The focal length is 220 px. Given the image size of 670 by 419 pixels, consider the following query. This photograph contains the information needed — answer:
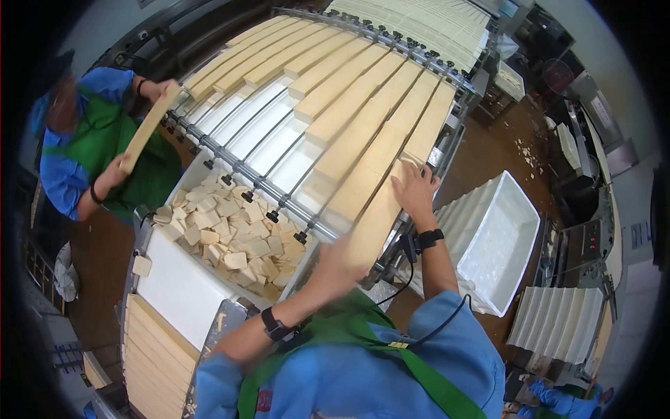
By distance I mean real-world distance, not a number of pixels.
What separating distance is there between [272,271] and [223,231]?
0.815 ft

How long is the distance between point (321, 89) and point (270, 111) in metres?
0.194

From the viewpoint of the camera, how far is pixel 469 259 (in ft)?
3.020

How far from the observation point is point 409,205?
0.496 m

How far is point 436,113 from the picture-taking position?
0.656m

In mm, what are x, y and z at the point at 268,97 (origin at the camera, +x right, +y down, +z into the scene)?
(-271, -435, 662)

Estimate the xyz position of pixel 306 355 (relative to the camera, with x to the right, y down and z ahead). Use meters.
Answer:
(-0.052, 0.197, 0.257)

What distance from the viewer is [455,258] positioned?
2.700 ft

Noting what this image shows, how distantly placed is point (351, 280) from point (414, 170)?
1.128ft

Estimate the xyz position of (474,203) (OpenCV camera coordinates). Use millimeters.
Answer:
(757, -77, 1066)

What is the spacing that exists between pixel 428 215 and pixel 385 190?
0.441 ft

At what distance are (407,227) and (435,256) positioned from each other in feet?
0.680

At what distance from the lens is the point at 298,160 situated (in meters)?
0.605

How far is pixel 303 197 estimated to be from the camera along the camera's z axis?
0.594 meters

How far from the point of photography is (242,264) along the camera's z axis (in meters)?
0.698

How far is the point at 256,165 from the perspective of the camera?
602mm

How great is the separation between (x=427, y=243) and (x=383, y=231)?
0.356 ft

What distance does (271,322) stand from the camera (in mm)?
309
